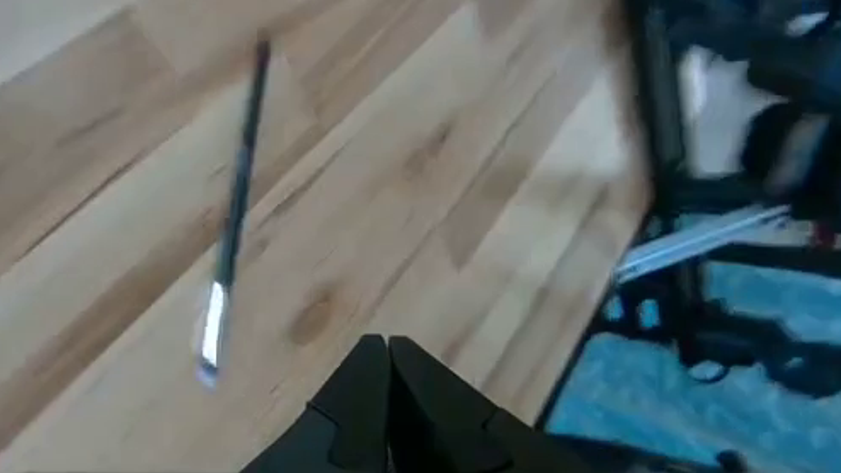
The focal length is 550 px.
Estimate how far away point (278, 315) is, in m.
0.26
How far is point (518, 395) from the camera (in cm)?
43.2
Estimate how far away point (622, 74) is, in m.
0.48
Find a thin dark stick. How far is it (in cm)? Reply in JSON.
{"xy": [215, 322], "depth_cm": 23.2}
